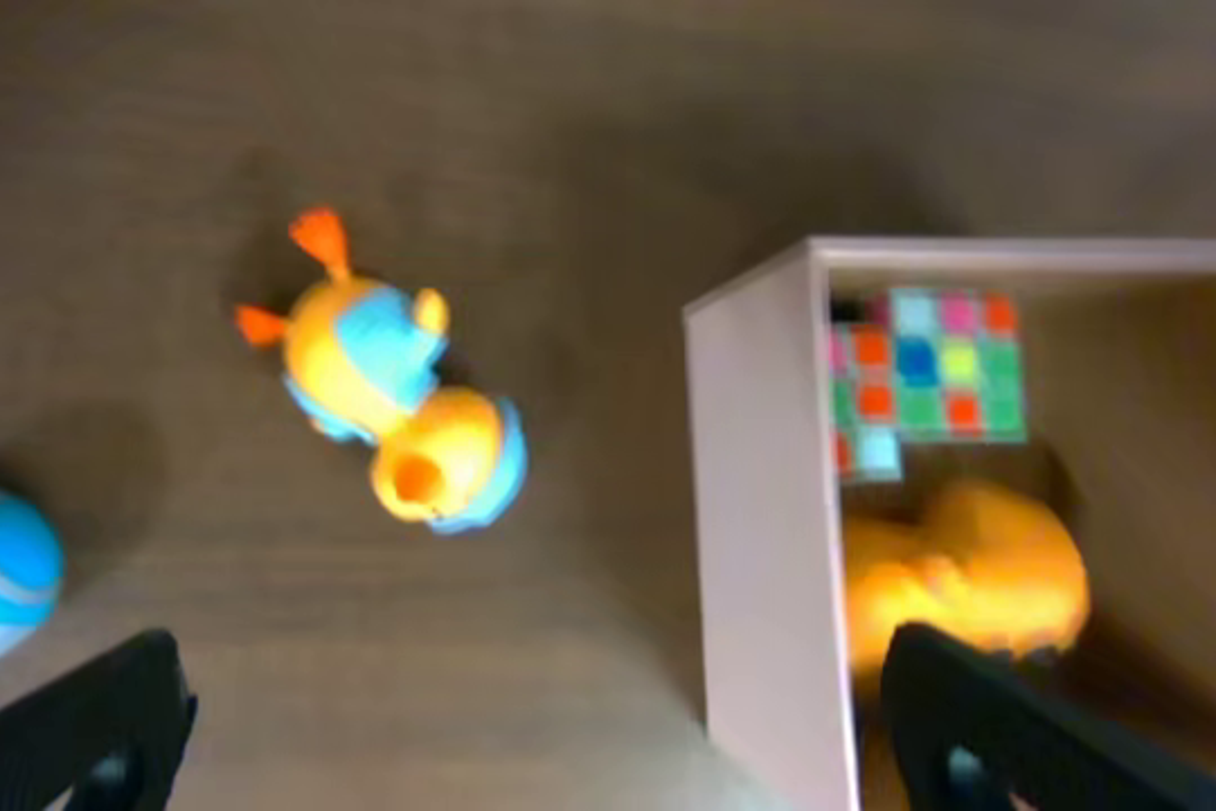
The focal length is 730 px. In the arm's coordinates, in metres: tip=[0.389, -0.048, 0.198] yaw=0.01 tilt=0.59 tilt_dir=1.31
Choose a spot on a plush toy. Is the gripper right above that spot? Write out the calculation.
Plush toy: pixel (356, 336)
Going straight down, the gripper lands at: (450, 545)
Offset right in the picture ≈ -0.035 m
Offset up in the picture ≈ 0.073 m
Picture right, in the arm's axes = (cos(yaw), sin(yaw)) = (cos(0.01), sin(0.01)) = (1.000, 0.010)
Picture up, in the arm's axes = (-sin(yaw), cos(yaw)) = (-0.010, 1.000)
Move = offset right * picture right + offset up * picture up = -0.035 * (1.000, 0.010) + 0.073 * (-0.010, 1.000) = (-0.036, 0.073) m
Goal = tip + move = (0.389, -0.048) + (-0.036, 0.073) = (0.353, 0.025) m
Length of the move = sqrt((-0.036)^2 + 0.073^2) = 0.081 m
Lined up (within 0.02 m)? 0.081 >= 0.02, so no
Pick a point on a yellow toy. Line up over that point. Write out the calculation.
Yellow toy: pixel (978, 573)
Going straight down, the gripper lands at: (450, 545)
Offset right in the picture ≈ 0.190 m
Offset up in the picture ≈ -0.007 m
Picture right, in the arm's axes = (cos(yaw), sin(yaw)) = (cos(0.01), sin(0.01)) = (1.000, 0.010)
Picture up, in the arm's axes = (-sin(yaw), cos(yaw)) = (-0.010, 1.000)
Move = offset right * picture right + offset up * picture up = 0.190 * (1.000, 0.010) + (-0.007) * (-0.010, 1.000) = (0.190, -0.005) m
Goal = tip + move = (0.389, -0.048) + (0.190, -0.005) = (0.579, -0.053) m
Length of the move = sqrt(0.190^2 + (-0.005)^2) = 0.190 m
Lined up to begin with (within 0.02 m)? 0.190 >= 0.02, so no
